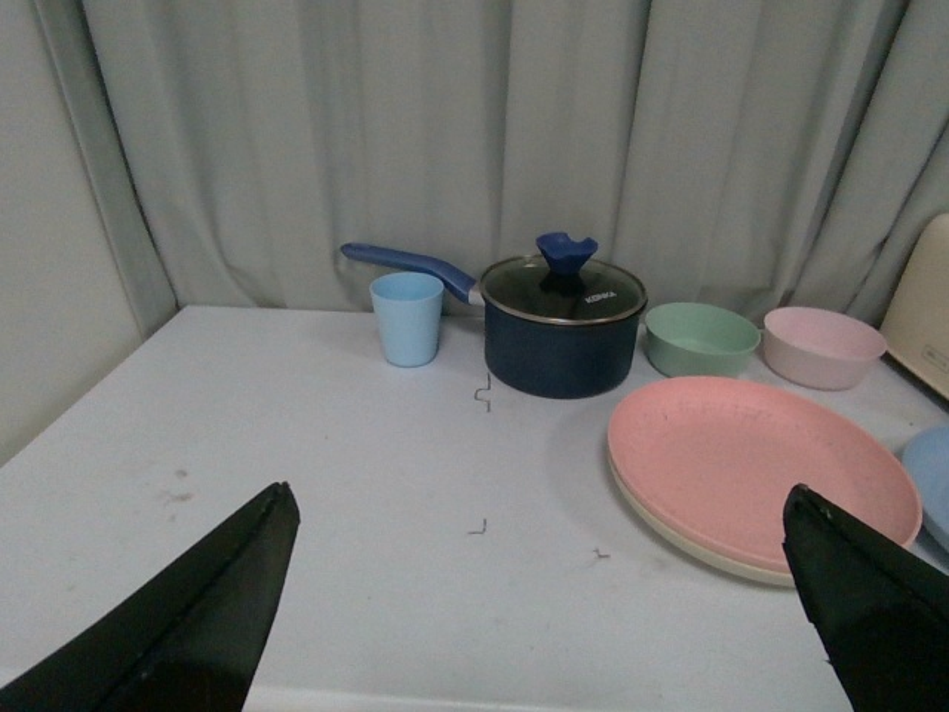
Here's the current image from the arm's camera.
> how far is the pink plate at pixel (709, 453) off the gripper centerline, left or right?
Right by 7.6 inches
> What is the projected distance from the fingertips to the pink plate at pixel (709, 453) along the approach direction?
~12.6 inches
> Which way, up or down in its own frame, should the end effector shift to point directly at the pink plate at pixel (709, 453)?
Down
